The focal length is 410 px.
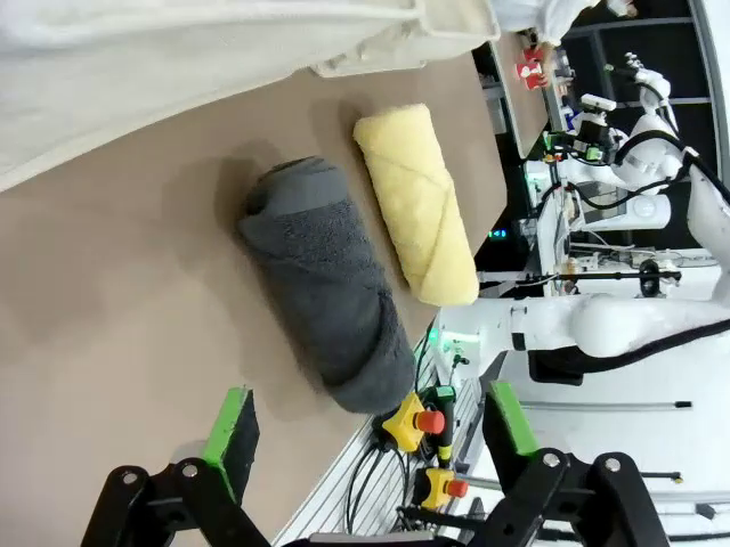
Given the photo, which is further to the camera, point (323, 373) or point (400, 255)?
point (400, 255)

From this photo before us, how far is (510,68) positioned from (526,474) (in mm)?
1918

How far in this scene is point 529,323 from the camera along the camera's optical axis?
77.2cm

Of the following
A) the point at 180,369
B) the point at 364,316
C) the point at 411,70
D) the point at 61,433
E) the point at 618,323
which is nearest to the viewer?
the point at 61,433

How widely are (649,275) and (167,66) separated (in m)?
1.899

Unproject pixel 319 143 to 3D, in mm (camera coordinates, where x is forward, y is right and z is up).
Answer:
(357, -39, 124)

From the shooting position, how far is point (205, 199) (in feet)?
0.845

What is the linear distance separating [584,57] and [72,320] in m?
4.232

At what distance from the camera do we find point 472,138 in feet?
2.324

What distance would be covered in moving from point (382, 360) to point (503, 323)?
0.574 meters

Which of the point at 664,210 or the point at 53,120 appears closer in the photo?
the point at 53,120

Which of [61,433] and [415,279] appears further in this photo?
[415,279]

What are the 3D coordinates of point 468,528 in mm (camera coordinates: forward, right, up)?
(580, 173, -408)

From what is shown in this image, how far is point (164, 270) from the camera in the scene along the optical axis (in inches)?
9.10

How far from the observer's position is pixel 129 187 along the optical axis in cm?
21.2

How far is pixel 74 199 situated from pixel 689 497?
2.754 meters

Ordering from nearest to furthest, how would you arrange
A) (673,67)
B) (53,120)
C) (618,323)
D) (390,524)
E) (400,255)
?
(53,120), (400,255), (618,323), (390,524), (673,67)

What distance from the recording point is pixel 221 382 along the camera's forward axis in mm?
262

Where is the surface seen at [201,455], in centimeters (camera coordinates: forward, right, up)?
(10.1, -4.4, -4.8)

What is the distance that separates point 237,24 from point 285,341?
237 mm

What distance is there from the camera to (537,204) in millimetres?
1729

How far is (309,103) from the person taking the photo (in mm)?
346

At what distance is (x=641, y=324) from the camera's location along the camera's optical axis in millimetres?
623
